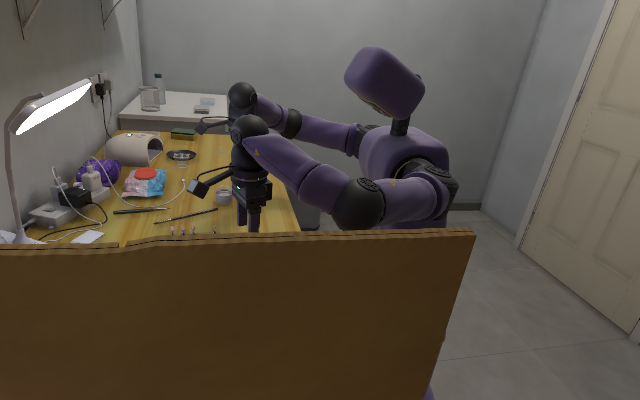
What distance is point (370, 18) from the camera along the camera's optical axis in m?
2.25

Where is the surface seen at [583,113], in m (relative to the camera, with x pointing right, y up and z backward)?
(1.487, 0.488, -2.096)

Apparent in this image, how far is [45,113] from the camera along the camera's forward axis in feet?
1.89

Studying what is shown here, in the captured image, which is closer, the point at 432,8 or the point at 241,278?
the point at 241,278

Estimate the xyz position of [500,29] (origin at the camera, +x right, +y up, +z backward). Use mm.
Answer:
(1199, 1133, -2469)

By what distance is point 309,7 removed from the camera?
214.6 cm

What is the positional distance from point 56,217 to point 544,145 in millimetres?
2685

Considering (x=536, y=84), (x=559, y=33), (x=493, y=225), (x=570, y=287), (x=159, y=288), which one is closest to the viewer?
(x=159, y=288)

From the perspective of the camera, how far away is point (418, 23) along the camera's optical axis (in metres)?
2.33

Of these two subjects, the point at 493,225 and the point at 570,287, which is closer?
the point at 570,287

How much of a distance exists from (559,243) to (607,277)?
0.32 m

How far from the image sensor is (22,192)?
2.746 ft

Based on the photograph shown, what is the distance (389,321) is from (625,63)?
90.75 inches

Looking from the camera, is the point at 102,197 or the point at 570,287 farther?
the point at 570,287

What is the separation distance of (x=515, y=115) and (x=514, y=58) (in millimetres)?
398

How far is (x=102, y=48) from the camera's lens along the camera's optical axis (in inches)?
55.05

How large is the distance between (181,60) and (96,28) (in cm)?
80.0

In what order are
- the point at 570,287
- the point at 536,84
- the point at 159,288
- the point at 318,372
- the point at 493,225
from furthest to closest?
the point at 493,225 → the point at 536,84 → the point at 570,287 → the point at 318,372 → the point at 159,288

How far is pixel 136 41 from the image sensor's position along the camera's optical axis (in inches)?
77.05

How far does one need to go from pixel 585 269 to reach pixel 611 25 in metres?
1.31

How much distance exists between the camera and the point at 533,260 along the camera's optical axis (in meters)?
2.44

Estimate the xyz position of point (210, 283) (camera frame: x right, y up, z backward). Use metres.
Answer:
(-0.075, -0.057, -0.255)

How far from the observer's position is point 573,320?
192.6cm
